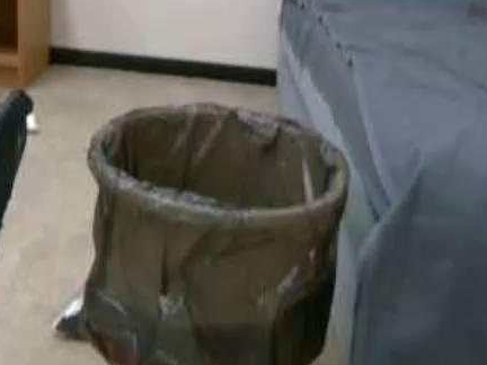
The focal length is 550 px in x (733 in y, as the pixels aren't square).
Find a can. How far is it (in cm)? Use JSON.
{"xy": [211, 290], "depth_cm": 43.5}
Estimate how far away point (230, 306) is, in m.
0.438
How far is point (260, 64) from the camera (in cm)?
191.5
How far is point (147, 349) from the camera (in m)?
0.442
